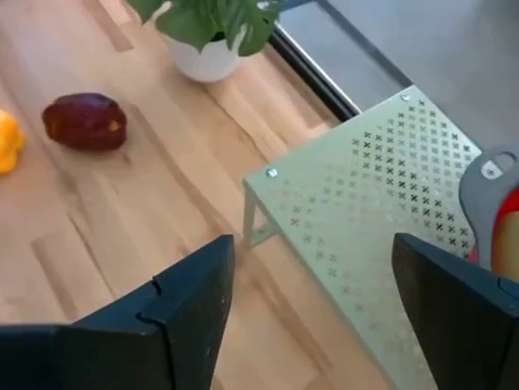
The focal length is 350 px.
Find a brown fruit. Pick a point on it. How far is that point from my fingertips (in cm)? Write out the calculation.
Where the fingertips would meet: pixel (323, 252), depth ≈ 10.9 cm
Brown fruit: pixel (85, 119), depth ≈ 38.0 cm
Forward = object depth - fingertip depth = 38.0 - 10.9 = 27.1 cm
Right of the fingertips ≈ -23.1 cm
Down from the fingertips ≈ -9.7 cm
Distance = √(forward² + right² + down²) = √(27.1² + (-23.1)² + (-9.7)²) = 36.9 cm
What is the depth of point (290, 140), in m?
0.479
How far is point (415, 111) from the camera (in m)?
0.355
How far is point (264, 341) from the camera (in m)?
0.361
